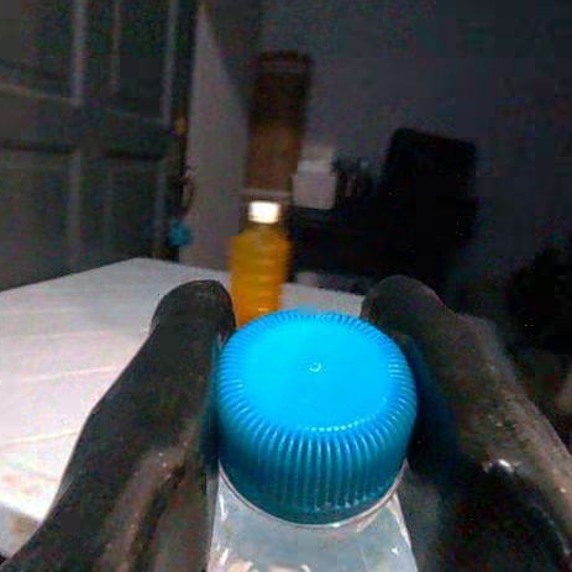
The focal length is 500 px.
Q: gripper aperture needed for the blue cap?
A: 2.7 cm
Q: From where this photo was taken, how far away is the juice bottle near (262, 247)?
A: 53.8 cm
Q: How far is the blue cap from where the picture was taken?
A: 6.8 cm
